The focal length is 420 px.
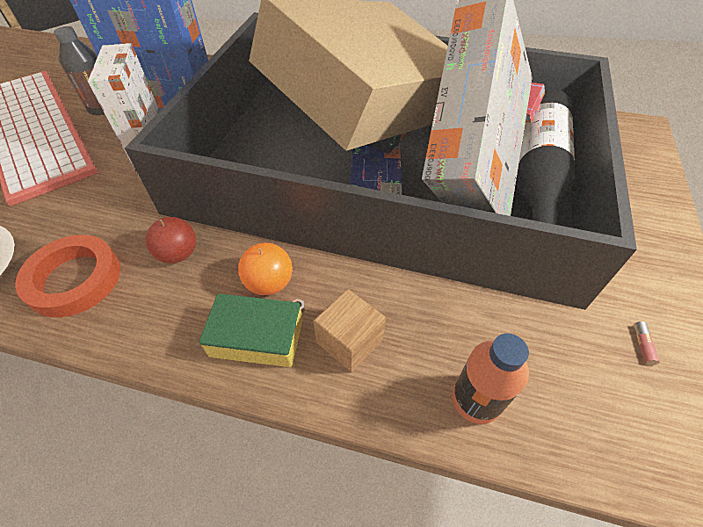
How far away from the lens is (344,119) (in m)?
0.478

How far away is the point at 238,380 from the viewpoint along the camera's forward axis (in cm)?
47.5

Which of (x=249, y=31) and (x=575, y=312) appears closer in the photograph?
(x=575, y=312)

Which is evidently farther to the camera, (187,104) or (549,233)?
(187,104)

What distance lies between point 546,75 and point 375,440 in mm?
629

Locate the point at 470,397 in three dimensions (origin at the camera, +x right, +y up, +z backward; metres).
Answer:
(0.115, -0.130, -0.410)

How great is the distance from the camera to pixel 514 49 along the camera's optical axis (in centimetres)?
51.6

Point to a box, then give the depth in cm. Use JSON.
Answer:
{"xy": [480, 109], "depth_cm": 45.0}

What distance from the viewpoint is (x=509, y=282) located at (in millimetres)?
527

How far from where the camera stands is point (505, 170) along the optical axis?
0.534m

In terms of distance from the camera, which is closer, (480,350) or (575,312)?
(480,350)

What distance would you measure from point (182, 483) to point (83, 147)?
1.015 meters

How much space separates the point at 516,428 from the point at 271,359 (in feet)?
0.890

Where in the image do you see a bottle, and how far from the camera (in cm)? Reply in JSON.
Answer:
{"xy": [491, 379], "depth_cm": 37.4}

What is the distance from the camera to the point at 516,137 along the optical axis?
564 millimetres

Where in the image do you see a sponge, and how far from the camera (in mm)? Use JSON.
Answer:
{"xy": [252, 329], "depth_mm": 470}

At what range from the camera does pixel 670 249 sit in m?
0.585

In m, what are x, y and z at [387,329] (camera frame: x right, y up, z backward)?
(0.044, -0.080, -0.512)

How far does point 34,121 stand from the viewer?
0.741 m

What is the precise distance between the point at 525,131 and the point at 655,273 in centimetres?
27.2
